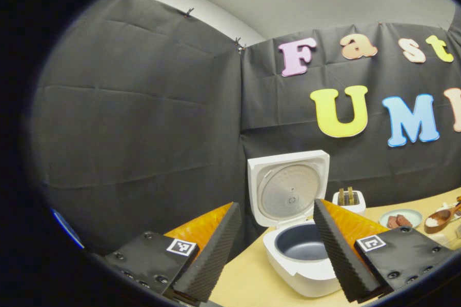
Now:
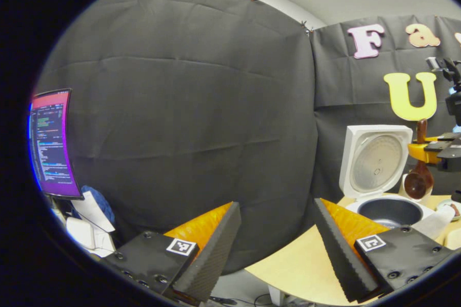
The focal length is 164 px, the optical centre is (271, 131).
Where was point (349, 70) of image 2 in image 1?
[276, 90]
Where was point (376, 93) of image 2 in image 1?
[302, 112]
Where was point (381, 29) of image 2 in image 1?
[313, 43]
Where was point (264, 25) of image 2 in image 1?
[191, 45]
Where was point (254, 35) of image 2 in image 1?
[178, 57]
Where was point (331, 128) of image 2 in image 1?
[257, 151]
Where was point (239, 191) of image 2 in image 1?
[171, 218]
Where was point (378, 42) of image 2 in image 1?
[308, 58]
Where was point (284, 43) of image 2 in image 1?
[211, 64]
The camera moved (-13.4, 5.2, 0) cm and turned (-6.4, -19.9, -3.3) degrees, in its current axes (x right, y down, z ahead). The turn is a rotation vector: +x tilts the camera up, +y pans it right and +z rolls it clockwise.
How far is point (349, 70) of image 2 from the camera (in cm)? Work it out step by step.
Same point in image 1: (276, 90)
Lens distortion: too large to triangulate
Estimated depth ≈ 101.8 cm
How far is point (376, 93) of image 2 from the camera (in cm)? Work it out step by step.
Same point in image 1: (302, 112)
Lens distortion: too large to triangulate
Estimated depth ≈ 86.5 cm
